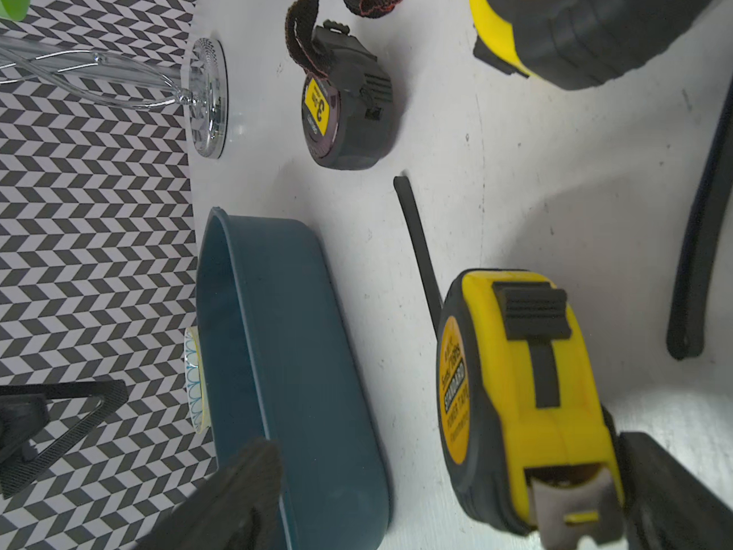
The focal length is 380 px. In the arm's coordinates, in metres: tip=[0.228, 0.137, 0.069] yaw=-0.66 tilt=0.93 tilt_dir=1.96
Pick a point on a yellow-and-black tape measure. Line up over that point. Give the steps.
Yellow-and-black tape measure: pixel (527, 406)
Where the gripper would land: (562, 383)
Gap right in the image ≈ 0.021 m (measured in the arm's xy plane; from this camera angle, the point appears left of the landing spot)
Gap up in the image ≈ 0.017 m (measured in the arm's xy plane; from this camera angle, the point appears below the landing spot)
Image right, in the arm's axes = (cos(yaw), sin(yaw)) = (cos(-0.66), sin(-0.66)) = (0.790, -0.613)
Image up, in the arm's axes = (-sin(yaw), cos(yaw)) = (0.613, 0.790)
Move = gap right * image right + gap up * image up = 0.021 * (0.790, -0.613) + 0.017 * (0.613, 0.790) = (0.027, 0.001) m
New position = tip + move = (0.228, 0.137) + (0.027, 0.001) = (0.255, 0.138) m
Length of the move = sqrt(0.027^2 + 0.001^2) = 0.027 m
Already lined up (within 0.02 m)? 0.027 >= 0.02, so no
